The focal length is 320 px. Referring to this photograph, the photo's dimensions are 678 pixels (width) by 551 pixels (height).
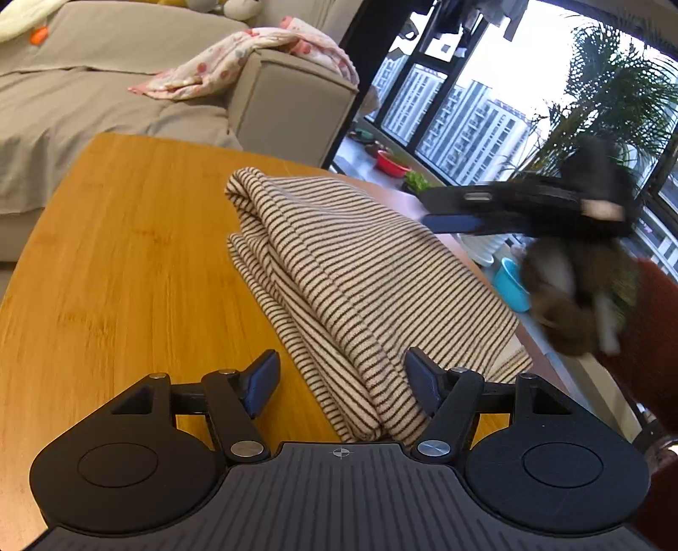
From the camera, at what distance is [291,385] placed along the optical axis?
172mm

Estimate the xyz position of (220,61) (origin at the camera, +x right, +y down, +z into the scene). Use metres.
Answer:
(-0.291, -0.540, 0.603)

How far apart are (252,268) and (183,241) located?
0.063 m

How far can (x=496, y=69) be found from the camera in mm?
1921

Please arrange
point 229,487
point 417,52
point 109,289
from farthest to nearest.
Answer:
point 417,52 → point 109,289 → point 229,487

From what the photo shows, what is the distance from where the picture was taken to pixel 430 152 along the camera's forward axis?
2698 mm

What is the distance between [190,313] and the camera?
0.577 ft

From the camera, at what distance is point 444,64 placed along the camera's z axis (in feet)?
7.624

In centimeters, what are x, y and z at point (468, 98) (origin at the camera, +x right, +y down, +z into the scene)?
(112.5, -158.9, 226.2)

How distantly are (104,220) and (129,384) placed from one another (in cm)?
13.8

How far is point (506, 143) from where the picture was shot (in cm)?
209.0

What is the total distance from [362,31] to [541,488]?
1.252 meters

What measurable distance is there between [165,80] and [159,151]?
539 millimetres

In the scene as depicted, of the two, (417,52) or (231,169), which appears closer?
(231,169)

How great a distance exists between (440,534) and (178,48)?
124.2cm

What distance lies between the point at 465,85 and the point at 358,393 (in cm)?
296.1

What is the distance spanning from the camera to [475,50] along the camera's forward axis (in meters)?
2.009

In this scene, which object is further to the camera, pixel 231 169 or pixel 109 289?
pixel 231 169

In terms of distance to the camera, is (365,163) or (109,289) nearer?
(109,289)

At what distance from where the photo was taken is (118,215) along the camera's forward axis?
0.658 ft

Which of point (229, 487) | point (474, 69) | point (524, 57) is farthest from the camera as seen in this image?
point (474, 69)

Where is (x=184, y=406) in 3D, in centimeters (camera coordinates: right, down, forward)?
(-4.8, 3.9, 8.6)

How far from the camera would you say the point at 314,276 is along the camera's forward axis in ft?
0.487
